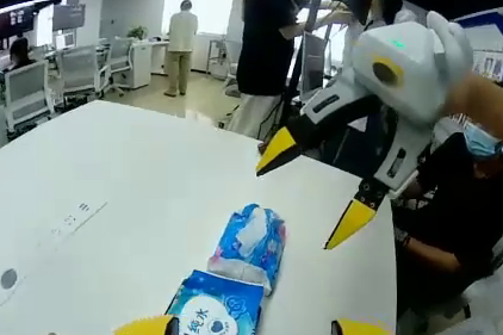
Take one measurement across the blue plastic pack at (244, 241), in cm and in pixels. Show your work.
True size ≈ 9.6 cm
Endpoints: (223, 233), (280, 256)
Size in the image = √((280 - 223)² + (256 - 233)²) = 61 px
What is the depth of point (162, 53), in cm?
353.7
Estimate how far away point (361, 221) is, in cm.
18.3
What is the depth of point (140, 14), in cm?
343.2
